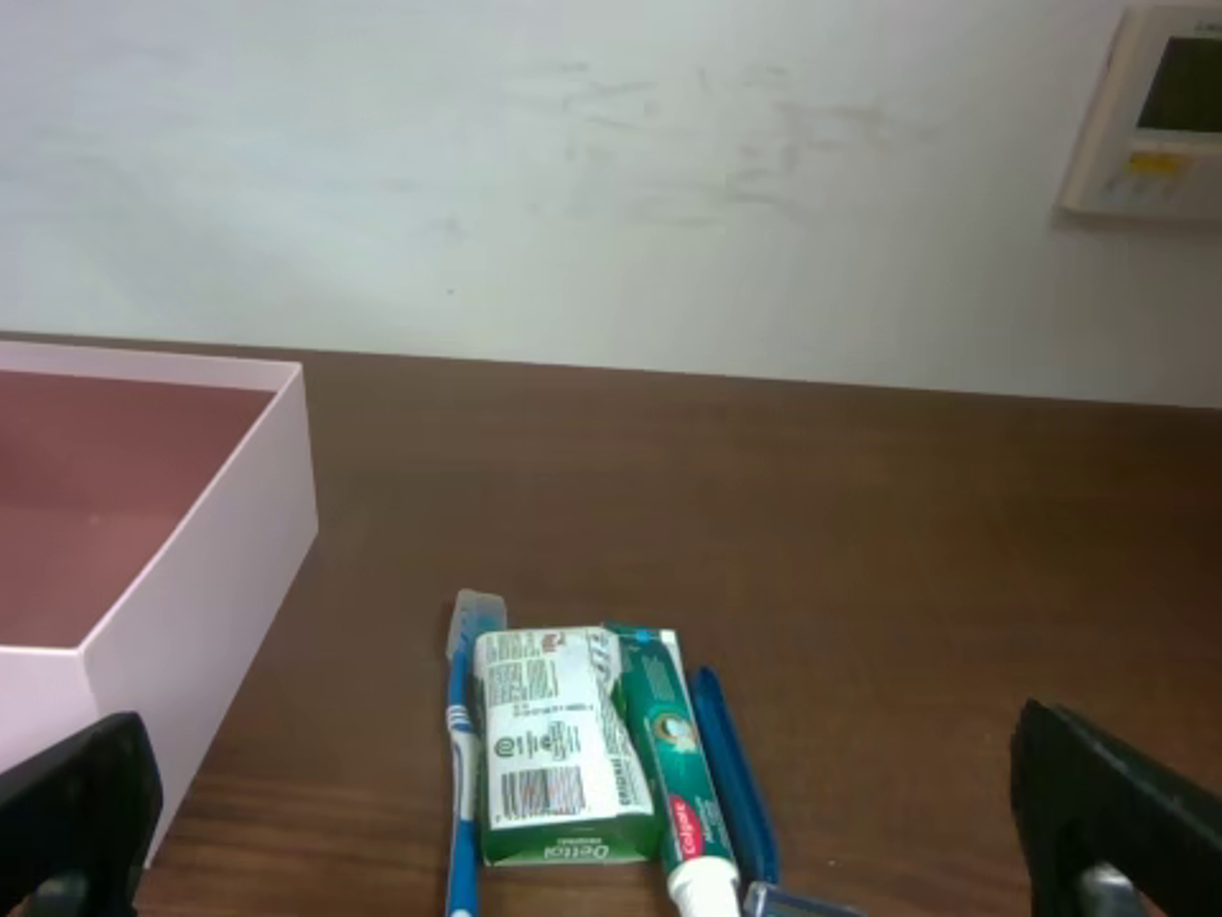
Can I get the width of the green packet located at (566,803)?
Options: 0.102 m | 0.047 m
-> 0.047 m
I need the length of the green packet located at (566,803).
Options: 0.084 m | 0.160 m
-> 0.084 m
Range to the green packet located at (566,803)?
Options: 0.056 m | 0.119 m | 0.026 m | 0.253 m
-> 0.253 m
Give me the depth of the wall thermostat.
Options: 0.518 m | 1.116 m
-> 0.518 m
